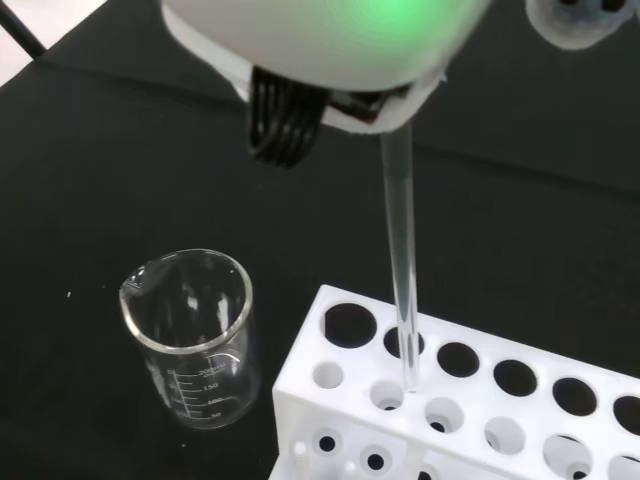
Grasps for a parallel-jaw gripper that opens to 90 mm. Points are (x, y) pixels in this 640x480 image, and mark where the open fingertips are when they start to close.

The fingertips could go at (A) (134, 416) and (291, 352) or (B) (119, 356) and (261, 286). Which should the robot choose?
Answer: B

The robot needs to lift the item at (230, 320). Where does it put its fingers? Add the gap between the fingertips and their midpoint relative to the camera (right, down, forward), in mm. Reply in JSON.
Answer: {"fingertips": [[116, 353], [273, 304]], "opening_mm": 90, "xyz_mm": [-71, 50, 347]}

